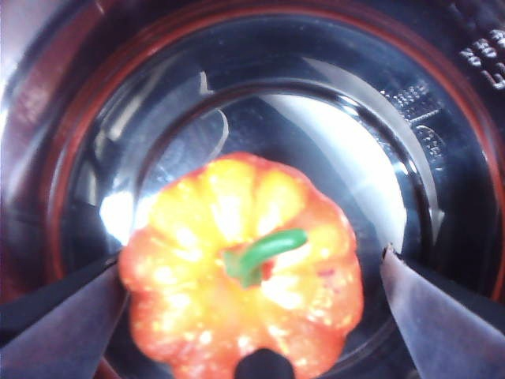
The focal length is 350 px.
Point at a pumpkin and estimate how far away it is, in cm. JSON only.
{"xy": [241, 269], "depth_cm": 8.8}
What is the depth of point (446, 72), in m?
0.128
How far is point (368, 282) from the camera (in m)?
0.116
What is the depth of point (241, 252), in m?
0.089
